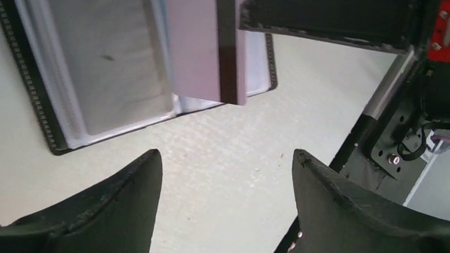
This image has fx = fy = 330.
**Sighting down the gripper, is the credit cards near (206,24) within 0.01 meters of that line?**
No.

